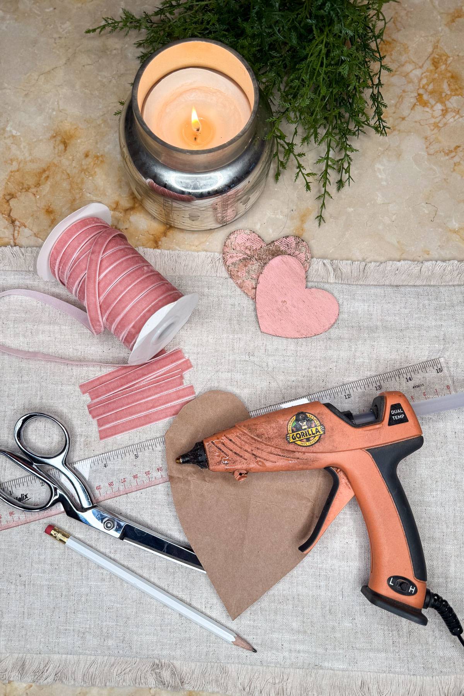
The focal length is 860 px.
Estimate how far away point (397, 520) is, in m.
0.62
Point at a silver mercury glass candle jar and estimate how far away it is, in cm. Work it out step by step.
Pixel: (197, 169)
Opposite edges: (191, 40), (200, 229)
Size in the image = √((200 - 191)² + (229 - 40)²) = 189 px
True size ≈ 13.4 cm
Distance = focal length · true size / size in the image = 860 · 13.4 / 189 = 61.0 cm
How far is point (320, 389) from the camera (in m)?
0.66
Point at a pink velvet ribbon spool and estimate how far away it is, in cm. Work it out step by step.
Pixel: (113, 282)
Opposite edges: (56, 225), (170, 339)
Size in the image = √((170 - 56)² + (339 - 225)²) = 161 px
True size ≈ 11.6 cm
Distance = focal length · true size / size in the image = 860 · 11.6 / 161 = 62.0 cm
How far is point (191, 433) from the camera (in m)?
0.65
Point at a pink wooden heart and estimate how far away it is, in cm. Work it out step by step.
Pixel: (257, 256)
Opposite edges: (224, 263), (308, 246)
Size in the image = √((308 - 224)² + (263 - 246)²) = 86 px
True size ≈ 6.7 cm
Distance = focal length · true size / size in the image = 860 · 6.7 / 86 = 67.0 cm
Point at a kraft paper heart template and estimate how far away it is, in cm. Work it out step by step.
Pixel: (241, 510)
Opposite edges: (193, 401), (272, 585)
Size in the image = √((272 - 193)² + (585 - 401)²) = 200 px
True size ≈ 14.9 cm
Distance = focal length · true size / size in the image = 860 · 14.9 / 200 = 64.1 cm
